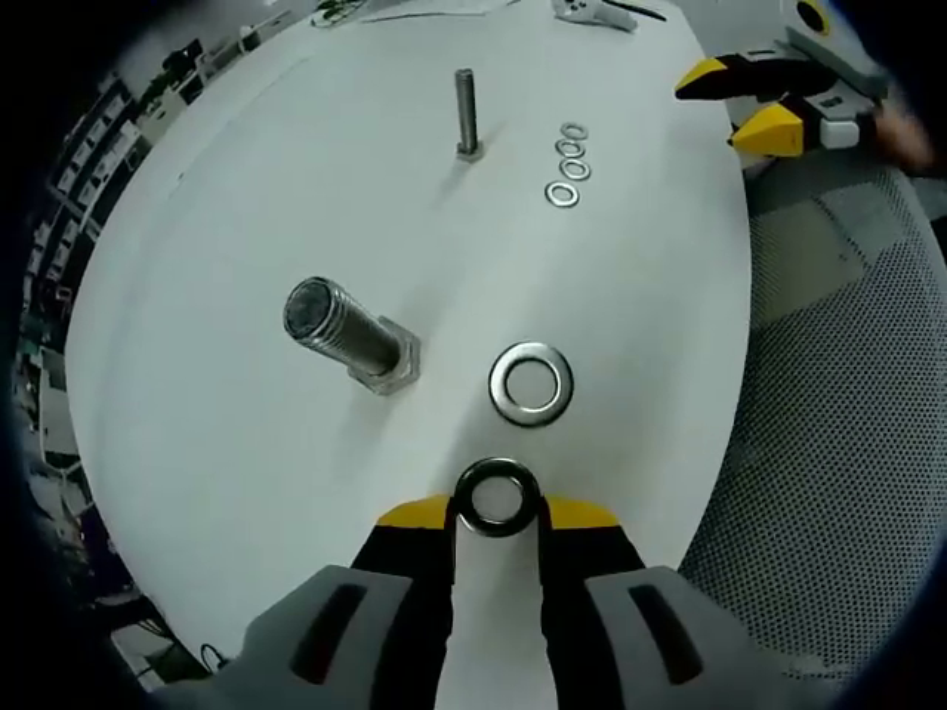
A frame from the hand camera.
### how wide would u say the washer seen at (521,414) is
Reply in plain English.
Looks like 3.7 centimetres.

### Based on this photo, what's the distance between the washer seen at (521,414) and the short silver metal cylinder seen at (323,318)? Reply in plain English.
Roughly 8.8 centimetres.

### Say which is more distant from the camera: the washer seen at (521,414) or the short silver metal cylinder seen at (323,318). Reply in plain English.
The washer lies farther out.

